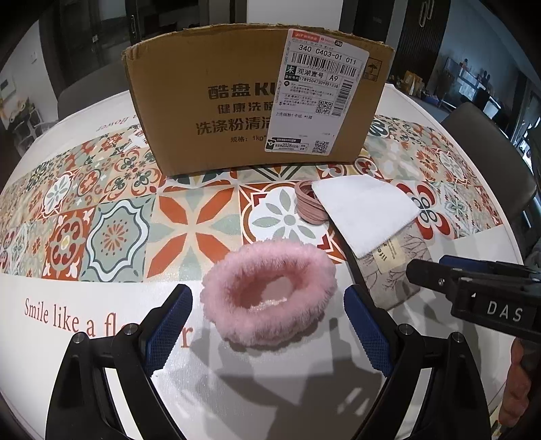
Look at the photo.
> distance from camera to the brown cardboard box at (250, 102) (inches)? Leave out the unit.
5.9
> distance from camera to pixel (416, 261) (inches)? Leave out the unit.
4.8
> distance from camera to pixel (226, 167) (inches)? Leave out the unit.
8.3
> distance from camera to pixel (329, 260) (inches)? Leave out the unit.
4.6
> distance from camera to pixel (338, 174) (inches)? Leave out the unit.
8.8
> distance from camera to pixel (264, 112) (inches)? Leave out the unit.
6.3
